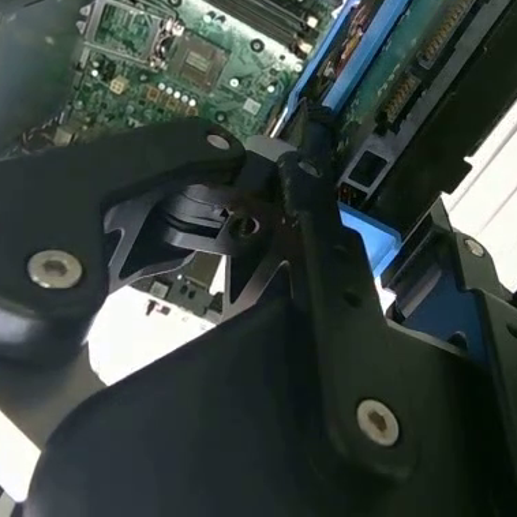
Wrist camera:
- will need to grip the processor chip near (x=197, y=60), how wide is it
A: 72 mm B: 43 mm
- B
